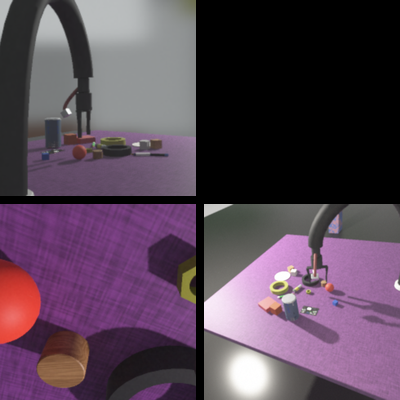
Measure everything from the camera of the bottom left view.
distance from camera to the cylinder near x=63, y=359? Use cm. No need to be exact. 15cm from the camera.
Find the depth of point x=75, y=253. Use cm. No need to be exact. Point x=75, y=253 sits about 14cm away.
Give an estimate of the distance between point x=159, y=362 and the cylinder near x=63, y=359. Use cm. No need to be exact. Roughly 7cm in a straight line.
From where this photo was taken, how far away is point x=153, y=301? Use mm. 155mm or so.
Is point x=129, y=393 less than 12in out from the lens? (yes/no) yes
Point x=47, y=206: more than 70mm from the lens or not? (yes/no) yes
